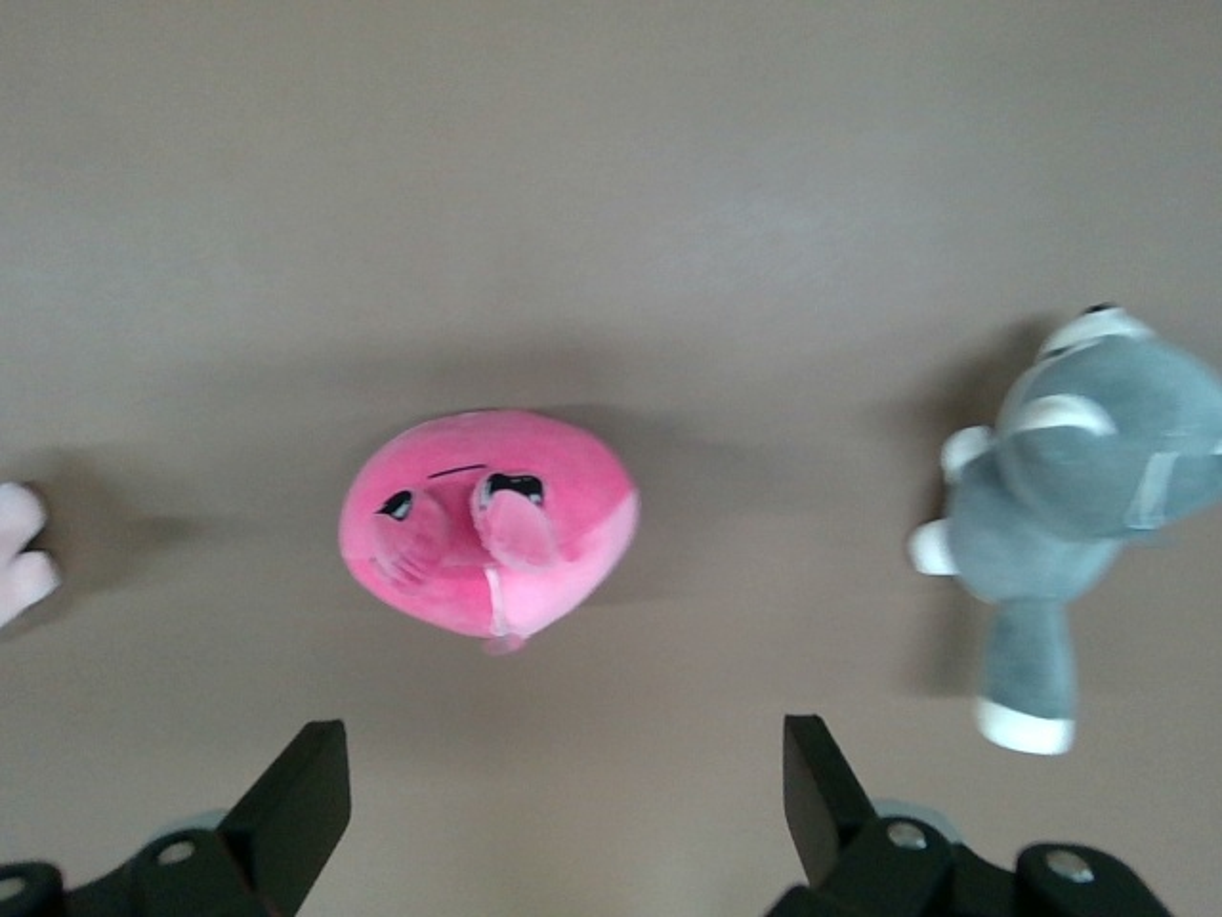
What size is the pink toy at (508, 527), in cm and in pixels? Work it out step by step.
Real size ~ 16.6 cm
Edge pixels: (364, 469), (610, 568)
Apparent size = sqrt((610 - 364)**2 + (568 - 469)**2) = 265 px
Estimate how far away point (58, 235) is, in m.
0.531
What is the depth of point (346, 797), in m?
0.153
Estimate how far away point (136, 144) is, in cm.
51.5
